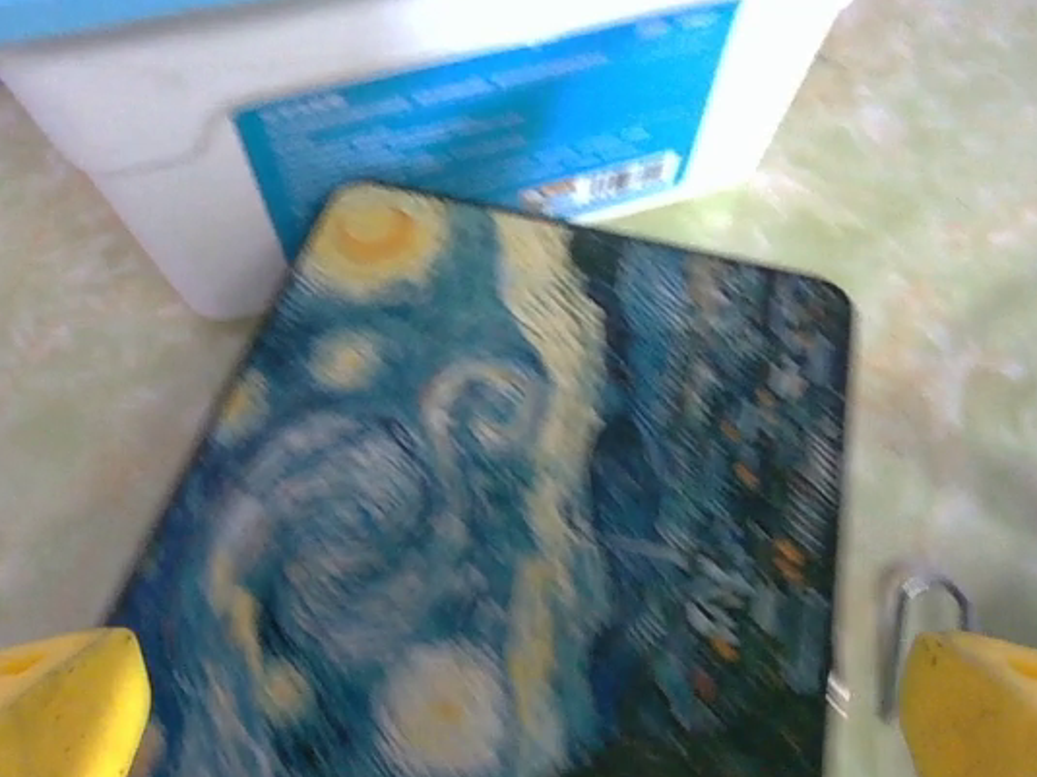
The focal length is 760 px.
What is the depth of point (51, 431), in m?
0.31
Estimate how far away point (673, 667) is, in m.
0.18
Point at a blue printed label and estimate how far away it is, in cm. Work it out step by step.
Position in the image: (570, 126)
Endpoints: (263, 194), (707, 95)
Apparent span = sqrt((707 - 263)**2 + (194 - 95)**2) = 455 px
Real span ~ 17.8 cm
Distance from the camera = focal length * real span / apparent span = 760 * 17.8 / 455 = 29.7 cm
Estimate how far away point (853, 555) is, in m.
0.29
